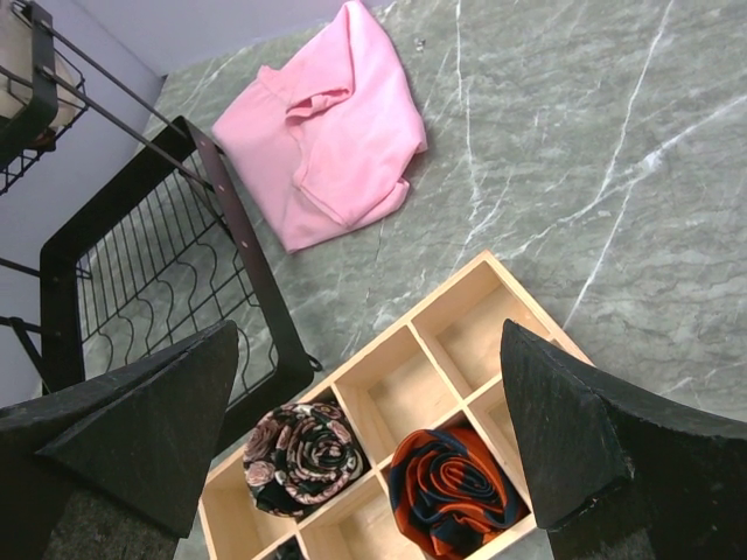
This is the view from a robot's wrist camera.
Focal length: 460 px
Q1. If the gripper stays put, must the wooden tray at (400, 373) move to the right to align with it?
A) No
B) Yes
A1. A

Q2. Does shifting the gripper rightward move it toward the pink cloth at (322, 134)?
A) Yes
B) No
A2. B

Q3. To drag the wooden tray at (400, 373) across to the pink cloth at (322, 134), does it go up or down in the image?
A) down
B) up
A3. B

